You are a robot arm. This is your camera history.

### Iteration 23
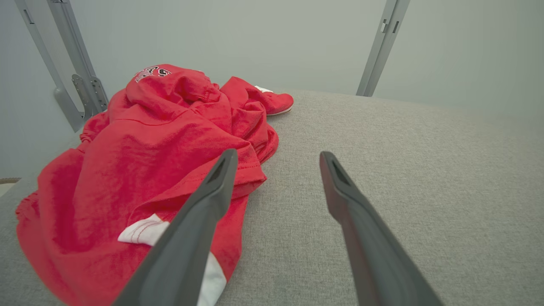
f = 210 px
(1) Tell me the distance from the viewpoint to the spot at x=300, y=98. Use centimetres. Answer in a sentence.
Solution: The estimated depth of the spot at x=300, y=98 from the camera is 37.9 centimetres.
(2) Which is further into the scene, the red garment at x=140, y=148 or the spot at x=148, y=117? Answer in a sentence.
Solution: In this photo, of the red garment at x=140, y=148 and the spot at x=148, y=117, the more distant one is the spot at x=148, y=117.
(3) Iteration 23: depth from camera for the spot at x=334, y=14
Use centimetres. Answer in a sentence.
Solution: The spot at x=334, y=14 lies at roughly 56.3 centimetres from the camera.

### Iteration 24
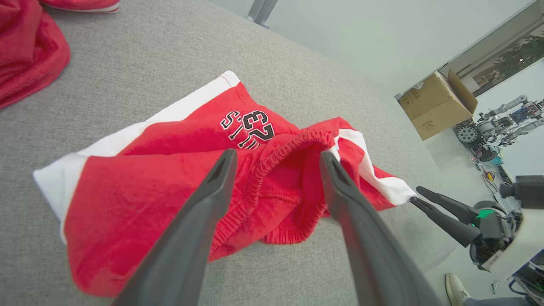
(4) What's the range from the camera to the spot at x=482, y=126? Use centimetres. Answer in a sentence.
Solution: The spot at x=482, y=126 is at a depth of 212.7 centimetres.
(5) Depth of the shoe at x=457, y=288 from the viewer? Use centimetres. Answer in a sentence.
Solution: The camera sees the shoe at x=457, y=288 at a depth of 79.9 centimetres.
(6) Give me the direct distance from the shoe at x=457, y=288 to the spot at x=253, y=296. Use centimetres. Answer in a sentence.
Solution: Between the shoe at x=457, y=288 and the spot at x=253, y=296, the distance is 111.7 centimetres.
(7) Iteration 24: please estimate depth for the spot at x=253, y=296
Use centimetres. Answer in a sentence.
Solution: The spot at x=253, y=296 has a depth from the camera of 16.5 centimetres.
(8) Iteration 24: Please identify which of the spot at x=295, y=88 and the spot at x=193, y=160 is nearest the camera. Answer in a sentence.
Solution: Of the two, the spot at x=295, y=88 and the spot at x=193, y=160, the one nearest the camera is the spot at x=193, y=160.
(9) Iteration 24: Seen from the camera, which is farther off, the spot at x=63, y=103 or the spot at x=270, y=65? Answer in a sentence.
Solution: Between the spot at x=63, y=103 and the spot at x=270, y=65, the one lying at greater depth is the spot at x=270, y=65.
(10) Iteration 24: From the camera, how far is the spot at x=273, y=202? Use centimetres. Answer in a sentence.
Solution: From the lens, the spot at x=273, y=202 is about 15.2 centimetres away.
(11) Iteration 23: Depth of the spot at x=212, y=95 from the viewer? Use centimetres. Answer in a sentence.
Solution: The distance between the lens and the spot at x=212, y=95 is 23.1 centimetres.
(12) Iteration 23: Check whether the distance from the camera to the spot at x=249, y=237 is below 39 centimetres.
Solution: yes
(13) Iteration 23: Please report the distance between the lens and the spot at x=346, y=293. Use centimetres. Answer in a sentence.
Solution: The spot at x=346, y=293 lies at roughly 14.3 centimetres from the camera.
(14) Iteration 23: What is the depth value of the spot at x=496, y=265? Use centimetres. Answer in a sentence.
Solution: Looking through the camera, the spot at x=496, y=265 is about 16.8 centimetres away.
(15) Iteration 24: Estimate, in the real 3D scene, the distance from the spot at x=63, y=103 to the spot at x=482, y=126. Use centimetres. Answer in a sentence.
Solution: Taking depth into account, the spot at x=63, y=103 and the spot at x=482, y=126 are 315.0 centimetres apart.
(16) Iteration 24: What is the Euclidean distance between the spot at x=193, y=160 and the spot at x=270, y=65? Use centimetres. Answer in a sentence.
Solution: The spot at x=193, y=160 and the spot at x=270, y=65 are 21.1 centimetres apart.
